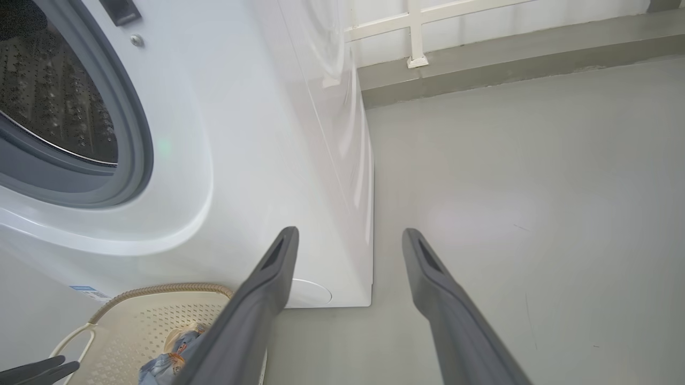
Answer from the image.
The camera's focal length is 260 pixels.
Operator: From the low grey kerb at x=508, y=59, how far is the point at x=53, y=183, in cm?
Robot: about 110.9 centimeters
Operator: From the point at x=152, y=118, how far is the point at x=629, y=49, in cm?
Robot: about 120.6 centimeters
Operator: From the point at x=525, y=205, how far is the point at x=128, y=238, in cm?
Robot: about 67.3 centimeters
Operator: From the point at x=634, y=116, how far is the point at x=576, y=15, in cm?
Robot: about 55.4 centimeters
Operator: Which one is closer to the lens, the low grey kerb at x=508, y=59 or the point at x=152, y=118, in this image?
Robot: the point at x=152, y=118
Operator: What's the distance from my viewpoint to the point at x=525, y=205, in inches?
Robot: about 20.0 inches
